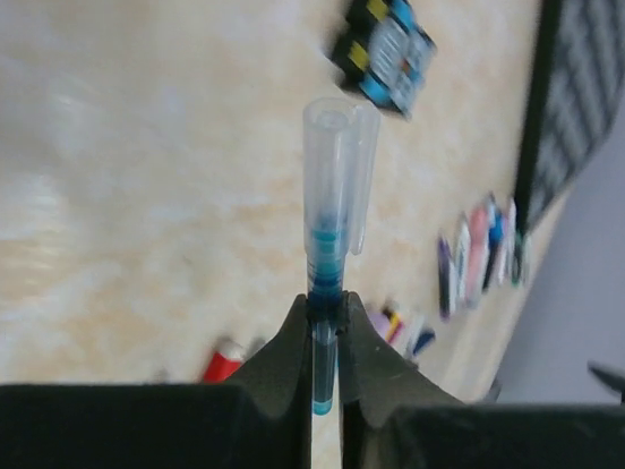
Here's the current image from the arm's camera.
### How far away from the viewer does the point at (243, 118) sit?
0.228 m from the camera.

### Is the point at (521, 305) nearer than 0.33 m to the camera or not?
Nope

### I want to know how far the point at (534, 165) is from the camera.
Close to 0.517 m.

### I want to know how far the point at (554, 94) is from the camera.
Depth: 0.480 m.

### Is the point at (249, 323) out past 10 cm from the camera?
Yep

